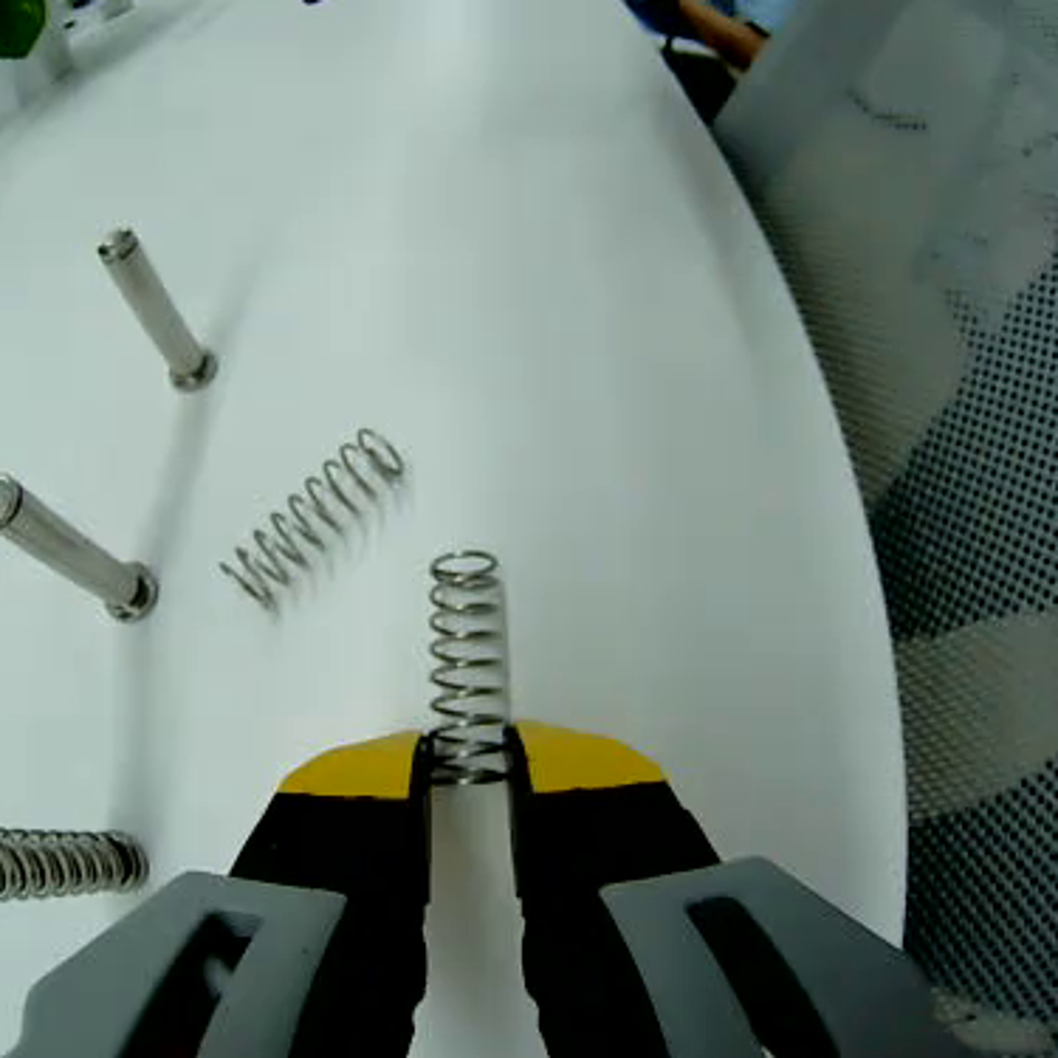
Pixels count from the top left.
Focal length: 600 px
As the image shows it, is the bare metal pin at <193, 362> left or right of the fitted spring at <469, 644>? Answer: Left.
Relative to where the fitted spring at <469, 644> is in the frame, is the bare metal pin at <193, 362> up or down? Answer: Up.
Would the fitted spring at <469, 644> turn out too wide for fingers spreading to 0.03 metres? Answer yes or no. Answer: No.
